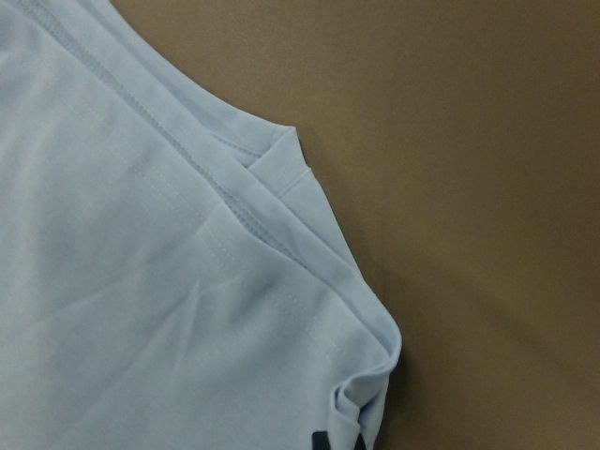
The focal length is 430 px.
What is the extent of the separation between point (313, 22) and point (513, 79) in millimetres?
87

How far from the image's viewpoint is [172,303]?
7.24 inches

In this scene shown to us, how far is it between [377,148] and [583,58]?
0.09 meters

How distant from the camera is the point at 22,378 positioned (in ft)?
0.61

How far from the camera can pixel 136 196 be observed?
19.0 cm

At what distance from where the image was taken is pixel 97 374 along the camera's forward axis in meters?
0.18

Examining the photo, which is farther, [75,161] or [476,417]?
[75,161]

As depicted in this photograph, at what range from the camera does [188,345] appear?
0.18 metres

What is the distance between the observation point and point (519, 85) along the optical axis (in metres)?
0.18

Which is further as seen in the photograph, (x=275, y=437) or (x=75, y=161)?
(x=75, y=161)

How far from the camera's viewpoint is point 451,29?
183mm

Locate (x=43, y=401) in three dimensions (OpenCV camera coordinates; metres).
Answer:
(-0.110, 0.076, 0.185)

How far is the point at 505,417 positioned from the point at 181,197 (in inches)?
6.21

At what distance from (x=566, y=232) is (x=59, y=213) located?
0.21 meters

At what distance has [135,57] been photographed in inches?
7.74

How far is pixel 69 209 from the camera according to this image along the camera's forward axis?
0.19 metres

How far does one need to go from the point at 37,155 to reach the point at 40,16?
66mm

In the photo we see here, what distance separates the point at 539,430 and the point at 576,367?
2.8cm

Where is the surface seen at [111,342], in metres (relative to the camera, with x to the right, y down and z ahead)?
(-0.081, 0.051, 0.185)

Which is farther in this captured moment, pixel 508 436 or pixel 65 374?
pixel 65 374

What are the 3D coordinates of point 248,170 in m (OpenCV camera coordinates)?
(-0.022, -0.023, 0.185)
